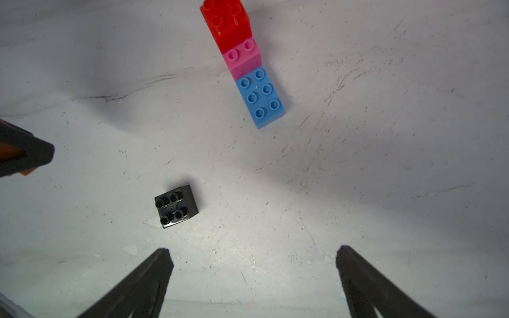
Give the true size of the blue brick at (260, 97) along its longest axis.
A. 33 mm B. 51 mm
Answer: B
